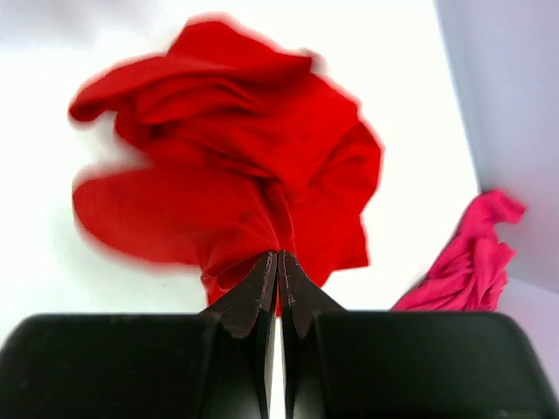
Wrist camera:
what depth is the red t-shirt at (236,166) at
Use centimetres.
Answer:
27.7 centimetres
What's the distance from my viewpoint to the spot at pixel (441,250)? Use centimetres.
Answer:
57.1 centimetres
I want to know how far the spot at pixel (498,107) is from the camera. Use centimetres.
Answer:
50.2 centimetres
